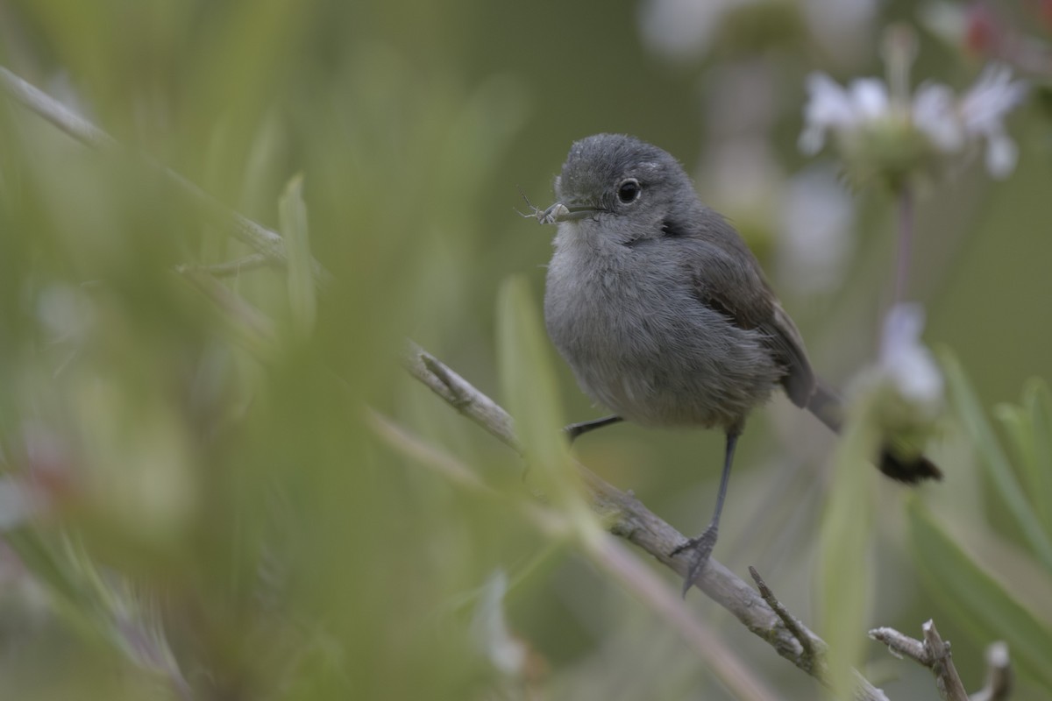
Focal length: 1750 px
Give me the difference in range between the gray bird seen at (672, 310) and point (206, 126), the first being farther. [inches] Answer: 5.4
What is the distance between the camera and point (750, 69) in inches? Answer: 10.9
Could you estimate how far point (181, 153) is from the camera in inches? Answer: 5.2
Please verify whether the lens is less than 12in from point (35, 181). (yes/no) Answer: Yes
If you measured straight from the gray bird seen at (672, 310) to point (206, 126) with a ruler, what would you get in inches? Answer: 5.7
Based on this photo, what's the distance between point (35, 181) and point (750, 69) in inches? Answer: 6.6
